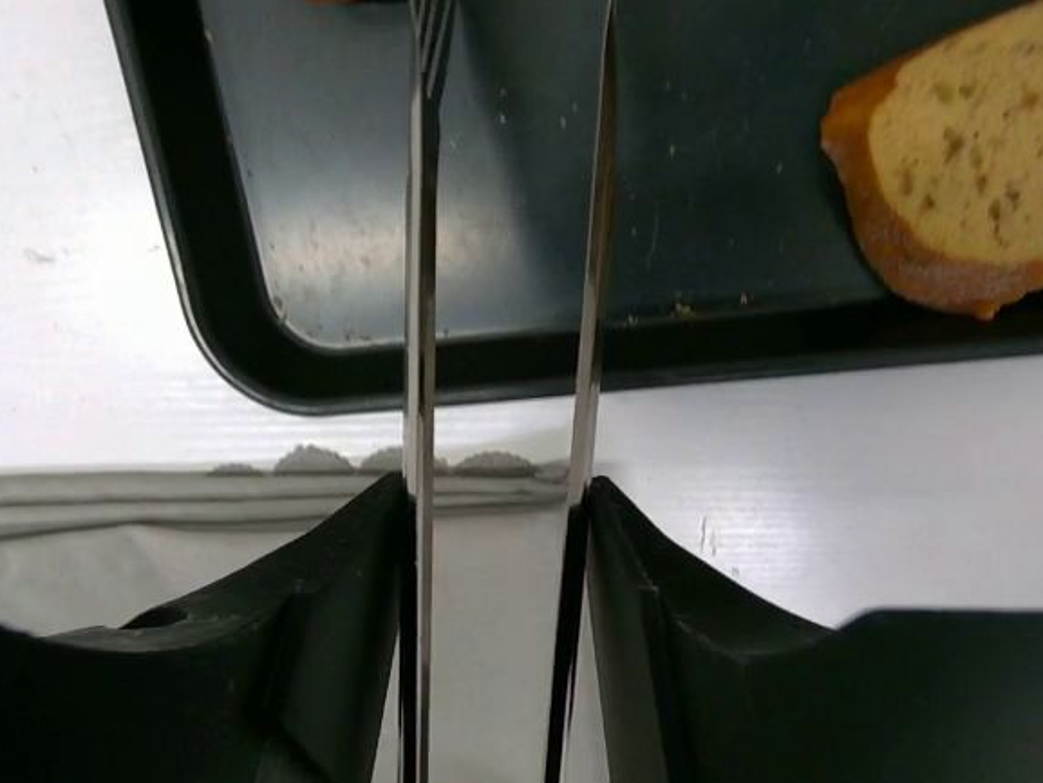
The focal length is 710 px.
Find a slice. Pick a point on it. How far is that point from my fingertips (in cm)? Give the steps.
Where the fingertips would meet: at (496, 491), depth ≈ 14.9 cm
Slice: at (955, 147), depth ≈ 18.2 cm
Forward = object depth - fingertip depth = 18.2 - 14.9 = 3.3 cm
Right of the fingertips ≈ 11.8 cm
Down from the fingertips ≈ -8.5 cm
Total distance = √(forward² + right² + down²) = √(3.3² + 11.8² + (-8.5)²) = 14.9 cm
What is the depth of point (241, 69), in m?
0.22
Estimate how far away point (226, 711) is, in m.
0.06
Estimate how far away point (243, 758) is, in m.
0.06
